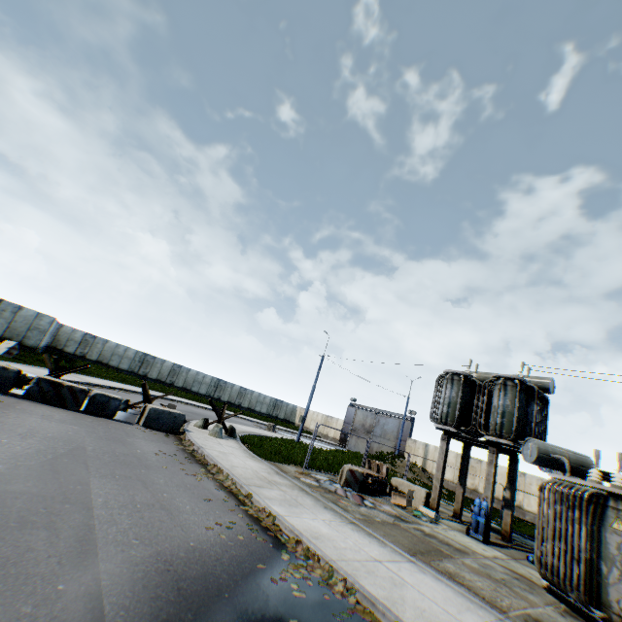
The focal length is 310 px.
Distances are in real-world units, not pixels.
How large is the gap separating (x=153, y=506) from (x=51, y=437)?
13.7 feet

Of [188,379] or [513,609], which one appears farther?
[188,379]

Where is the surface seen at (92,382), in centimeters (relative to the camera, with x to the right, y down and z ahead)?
(-1463, 479, 2086)

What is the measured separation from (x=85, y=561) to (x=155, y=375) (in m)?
42.8

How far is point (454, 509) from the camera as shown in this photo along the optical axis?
49.8ft

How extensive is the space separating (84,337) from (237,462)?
36.3m

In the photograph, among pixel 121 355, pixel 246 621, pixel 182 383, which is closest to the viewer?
pixel 246 621

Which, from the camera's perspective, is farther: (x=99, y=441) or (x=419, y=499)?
(x=419, y=499)

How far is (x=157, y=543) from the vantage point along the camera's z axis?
15.9ft

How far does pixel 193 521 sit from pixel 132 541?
152 centimetres

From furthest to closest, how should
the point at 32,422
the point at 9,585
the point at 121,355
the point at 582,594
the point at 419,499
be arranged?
the point at 121,355 → the point at 419,499 → the point at 32,422 → the point at 582,594 → the point at 9,585

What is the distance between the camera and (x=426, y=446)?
1382 inches

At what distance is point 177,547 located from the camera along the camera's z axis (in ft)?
16.1

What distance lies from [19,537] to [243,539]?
3.45m

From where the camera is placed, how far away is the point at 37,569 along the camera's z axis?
3537 millimetres

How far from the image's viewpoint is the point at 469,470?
101 ft

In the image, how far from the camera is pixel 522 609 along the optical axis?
6.50 metres

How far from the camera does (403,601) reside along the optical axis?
5.18 m

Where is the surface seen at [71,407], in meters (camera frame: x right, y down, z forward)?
(-9.10, 3.67, 11.81)

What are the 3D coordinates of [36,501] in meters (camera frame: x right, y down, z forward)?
(-4.33, 3.00, 4.90)

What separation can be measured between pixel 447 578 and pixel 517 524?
59.8 feet

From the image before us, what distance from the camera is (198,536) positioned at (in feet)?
18.0

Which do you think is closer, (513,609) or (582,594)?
(513,609)
